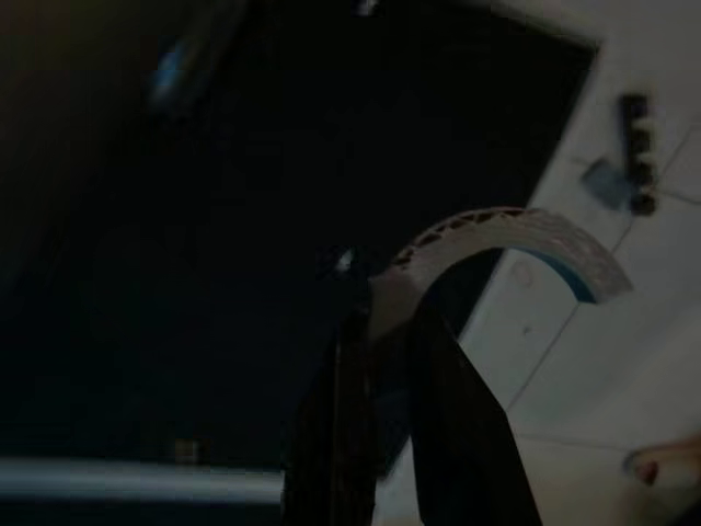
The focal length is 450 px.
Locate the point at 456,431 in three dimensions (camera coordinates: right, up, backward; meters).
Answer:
(0.016, -0.026, -0.068)

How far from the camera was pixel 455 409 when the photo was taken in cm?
7.0

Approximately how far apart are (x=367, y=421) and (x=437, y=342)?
22mm

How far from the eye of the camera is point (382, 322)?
9.3cm

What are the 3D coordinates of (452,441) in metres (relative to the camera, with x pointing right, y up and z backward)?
(0.016, -0.028, -0.067)

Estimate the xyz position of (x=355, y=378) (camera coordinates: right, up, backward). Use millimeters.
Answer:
(1, -21, -76)

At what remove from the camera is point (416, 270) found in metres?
0.096

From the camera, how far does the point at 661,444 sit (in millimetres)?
818

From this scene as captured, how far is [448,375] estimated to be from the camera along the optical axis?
0.075 metres

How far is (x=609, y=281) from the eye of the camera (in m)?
0.101

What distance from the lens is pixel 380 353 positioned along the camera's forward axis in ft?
0.298

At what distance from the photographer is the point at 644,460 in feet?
2.708

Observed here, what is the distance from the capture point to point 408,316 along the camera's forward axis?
9.2cm
